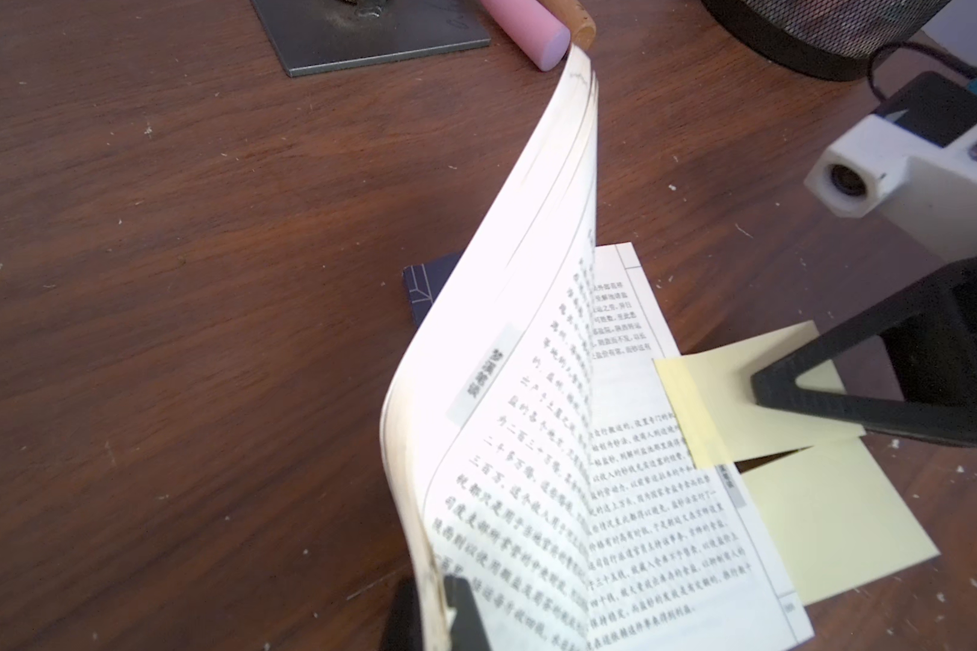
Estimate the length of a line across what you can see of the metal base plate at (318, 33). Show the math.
Actual size ≈ 14.3 cm
Opposite edges: (260, 20), (477, 20)
Size in pixels = 477 - 260 = 217 px
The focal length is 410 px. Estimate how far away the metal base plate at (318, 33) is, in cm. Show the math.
Depth = focal length * actual size / size in pixels = 410 * 14.3 / 217 = 27.0 cm
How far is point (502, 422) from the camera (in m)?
0.116
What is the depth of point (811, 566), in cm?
17.6
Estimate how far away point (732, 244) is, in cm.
24.4
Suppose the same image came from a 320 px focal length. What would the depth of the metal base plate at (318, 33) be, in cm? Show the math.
Depth = focal length * actual size / size in pixels = 320 * 14.3 / 217 = 21.1 cm
